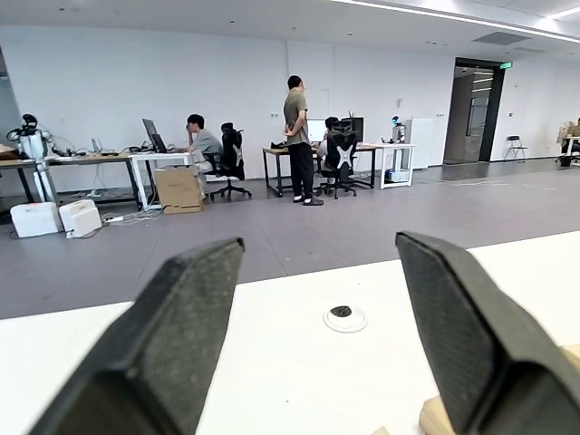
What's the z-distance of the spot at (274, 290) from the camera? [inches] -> Maybe 18.3 in.
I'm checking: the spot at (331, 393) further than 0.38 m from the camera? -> no
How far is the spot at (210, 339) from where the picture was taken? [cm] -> It's about 7.4 cm away.
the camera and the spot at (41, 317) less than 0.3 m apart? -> no
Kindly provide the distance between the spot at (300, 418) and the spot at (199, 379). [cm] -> About 24.4 cm, straight-line.
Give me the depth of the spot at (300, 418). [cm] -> 26.5 cm from the camera.
